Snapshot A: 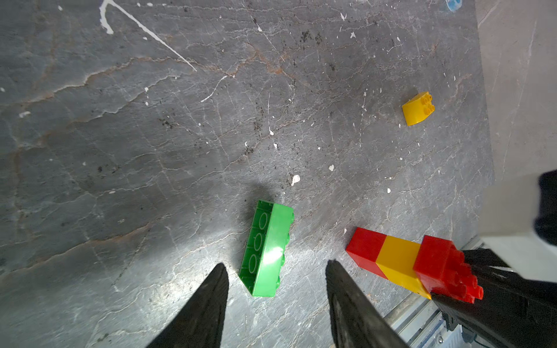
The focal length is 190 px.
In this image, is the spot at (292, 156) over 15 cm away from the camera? yes
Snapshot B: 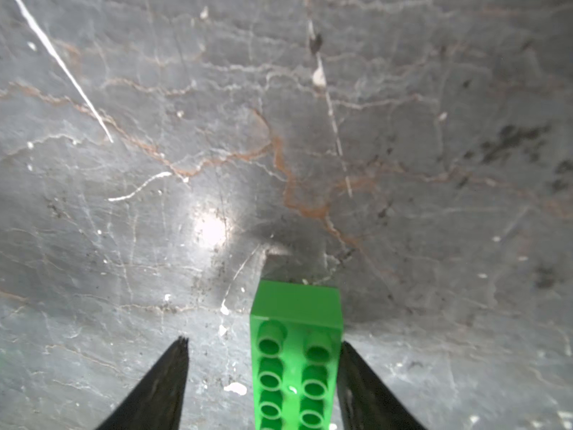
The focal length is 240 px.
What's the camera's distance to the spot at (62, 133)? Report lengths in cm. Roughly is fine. 8
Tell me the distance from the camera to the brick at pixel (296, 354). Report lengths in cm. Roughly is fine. 8
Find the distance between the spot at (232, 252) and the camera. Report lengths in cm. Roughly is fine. 10
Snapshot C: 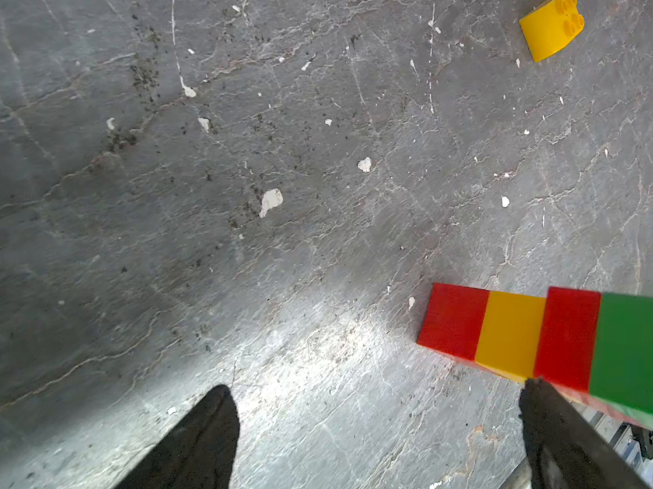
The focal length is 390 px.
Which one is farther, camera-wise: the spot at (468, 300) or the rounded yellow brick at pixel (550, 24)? rounded yellow brick at pixel (550, 24)
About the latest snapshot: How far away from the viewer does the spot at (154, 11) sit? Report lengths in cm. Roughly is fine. 14
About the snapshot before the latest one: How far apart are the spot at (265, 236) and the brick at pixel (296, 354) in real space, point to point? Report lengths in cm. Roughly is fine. 4
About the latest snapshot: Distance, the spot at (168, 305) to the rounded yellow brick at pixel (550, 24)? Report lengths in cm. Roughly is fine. 28
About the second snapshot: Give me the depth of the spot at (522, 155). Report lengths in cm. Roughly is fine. 7
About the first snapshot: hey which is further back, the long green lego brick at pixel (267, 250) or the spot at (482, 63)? spot at (482, 63)
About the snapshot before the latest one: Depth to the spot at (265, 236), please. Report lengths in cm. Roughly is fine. 9
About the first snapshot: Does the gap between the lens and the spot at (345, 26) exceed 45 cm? no
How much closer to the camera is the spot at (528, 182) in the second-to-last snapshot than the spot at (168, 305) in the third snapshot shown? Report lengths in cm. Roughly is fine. 7
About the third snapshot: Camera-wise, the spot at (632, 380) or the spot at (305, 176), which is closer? spot at (632, 380)
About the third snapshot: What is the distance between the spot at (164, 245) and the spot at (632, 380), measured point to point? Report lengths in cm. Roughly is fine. 16
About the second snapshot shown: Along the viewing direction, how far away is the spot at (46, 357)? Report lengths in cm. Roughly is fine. 14
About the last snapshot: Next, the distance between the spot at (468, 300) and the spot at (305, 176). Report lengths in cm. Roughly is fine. 9
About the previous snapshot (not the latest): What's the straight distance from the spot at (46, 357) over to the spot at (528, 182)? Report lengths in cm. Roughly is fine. 25
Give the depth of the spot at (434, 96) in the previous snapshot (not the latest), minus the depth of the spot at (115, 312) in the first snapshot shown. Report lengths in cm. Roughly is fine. -5
